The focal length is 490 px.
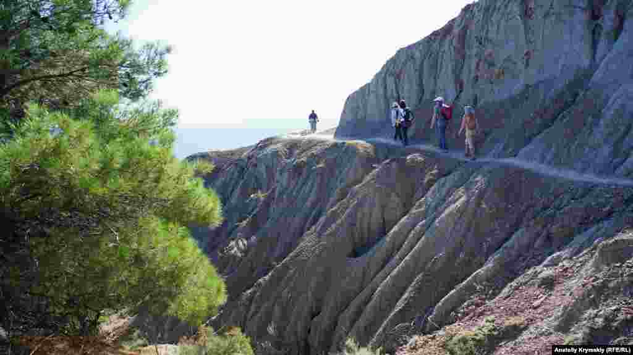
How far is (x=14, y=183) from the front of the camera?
6.79 m

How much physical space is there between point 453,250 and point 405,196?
6031mm

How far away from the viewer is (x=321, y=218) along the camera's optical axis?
23141mm

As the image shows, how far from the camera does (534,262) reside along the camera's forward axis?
11.8 meters

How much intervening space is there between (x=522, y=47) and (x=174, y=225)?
16.8 m

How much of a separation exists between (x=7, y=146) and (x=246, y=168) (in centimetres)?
3283

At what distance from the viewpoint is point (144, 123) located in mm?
8742

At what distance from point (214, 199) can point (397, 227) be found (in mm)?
10421

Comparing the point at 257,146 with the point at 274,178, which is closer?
the point at 274,178

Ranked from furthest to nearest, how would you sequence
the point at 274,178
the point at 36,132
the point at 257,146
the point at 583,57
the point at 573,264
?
the point at 257,146, the point at 274,178, the point at 583,57, the point at 573,264, the point at 36,132

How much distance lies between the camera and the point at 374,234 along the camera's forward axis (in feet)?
66.9

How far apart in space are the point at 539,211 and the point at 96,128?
11268 mm

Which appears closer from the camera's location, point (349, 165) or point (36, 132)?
point (36, 132)

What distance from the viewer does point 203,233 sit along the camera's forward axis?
115ft

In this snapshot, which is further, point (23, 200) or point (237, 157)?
point (237, 157)

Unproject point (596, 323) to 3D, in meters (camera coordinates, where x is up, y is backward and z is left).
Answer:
(-2.49, -8.28, -4.77)

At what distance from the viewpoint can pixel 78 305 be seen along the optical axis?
819 centimetres

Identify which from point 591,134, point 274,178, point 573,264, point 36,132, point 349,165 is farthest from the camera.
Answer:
point 274,178

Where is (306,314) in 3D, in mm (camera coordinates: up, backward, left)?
(-5340, -18938, 373)

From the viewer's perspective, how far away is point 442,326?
1225 centimetres

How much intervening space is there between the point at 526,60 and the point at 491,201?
7.75 m

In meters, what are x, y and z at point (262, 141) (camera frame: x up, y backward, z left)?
(3.13, -41.72, 4.64)

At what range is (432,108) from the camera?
2480cm
